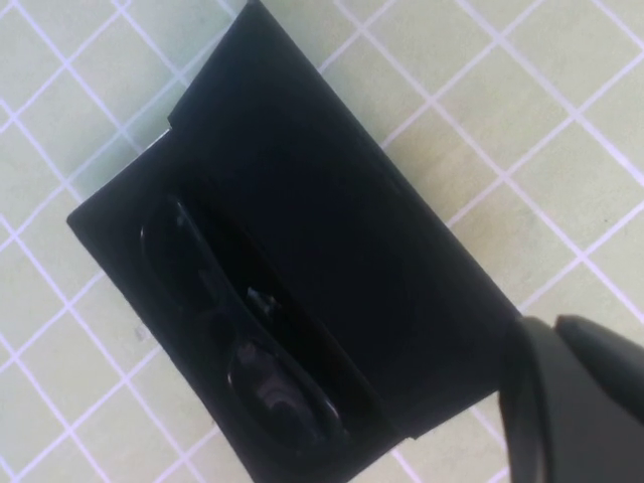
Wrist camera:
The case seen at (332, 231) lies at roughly 23.0 cm from the camera.
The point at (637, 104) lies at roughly 26.8 cm from the camera.
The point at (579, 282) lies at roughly 26.8 cm from the camera.
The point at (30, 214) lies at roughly 31.0 cm from the camera.
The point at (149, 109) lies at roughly 30.1 cm from the camera.
